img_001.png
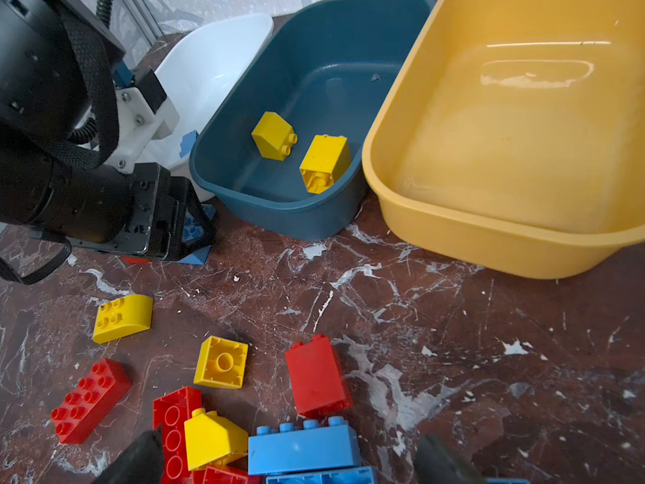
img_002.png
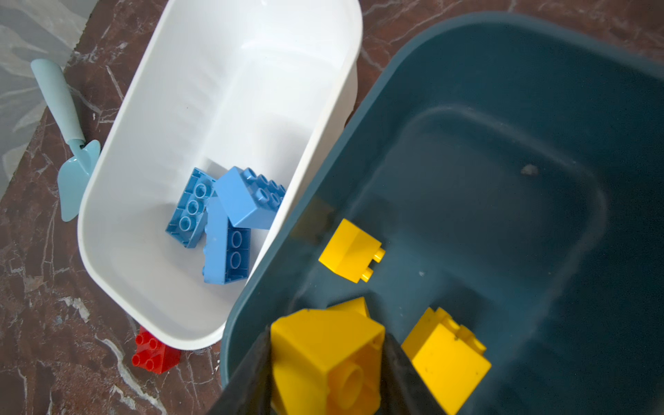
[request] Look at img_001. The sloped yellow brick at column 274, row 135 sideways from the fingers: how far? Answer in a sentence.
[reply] Relative to the jaws, the side-to-side position of the sloped yellow brick at column 274, row 135 is 0.6 cm left.
